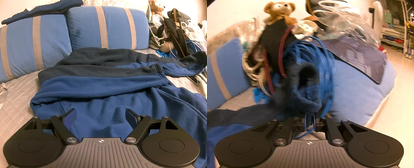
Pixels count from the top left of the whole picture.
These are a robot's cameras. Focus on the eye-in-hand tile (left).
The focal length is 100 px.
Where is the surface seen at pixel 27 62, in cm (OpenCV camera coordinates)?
(-39.0, -11.5, 40.1)

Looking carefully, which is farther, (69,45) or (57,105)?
(69,45)

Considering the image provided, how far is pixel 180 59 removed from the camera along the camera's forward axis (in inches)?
21.89

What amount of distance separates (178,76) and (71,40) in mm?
610

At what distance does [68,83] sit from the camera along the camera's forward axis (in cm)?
31.7

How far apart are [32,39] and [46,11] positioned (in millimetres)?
180

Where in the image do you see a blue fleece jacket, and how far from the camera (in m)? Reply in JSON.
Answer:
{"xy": [115, 92], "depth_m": 0.302}

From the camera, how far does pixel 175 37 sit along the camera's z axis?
0.56 m

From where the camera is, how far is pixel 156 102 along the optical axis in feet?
0.86

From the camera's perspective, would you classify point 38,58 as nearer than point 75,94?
No

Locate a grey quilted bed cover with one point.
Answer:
[14, 100]

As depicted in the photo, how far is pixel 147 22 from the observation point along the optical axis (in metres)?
0.62

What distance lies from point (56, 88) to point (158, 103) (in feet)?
1.02

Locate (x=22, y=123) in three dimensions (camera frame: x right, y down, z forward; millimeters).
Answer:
(-249, 118, 215)

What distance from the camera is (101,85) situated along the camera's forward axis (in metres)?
0.33

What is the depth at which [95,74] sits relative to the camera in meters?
0.37

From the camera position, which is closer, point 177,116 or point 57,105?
point 177,116

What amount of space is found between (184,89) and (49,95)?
38.8 cm

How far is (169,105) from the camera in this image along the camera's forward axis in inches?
9.36
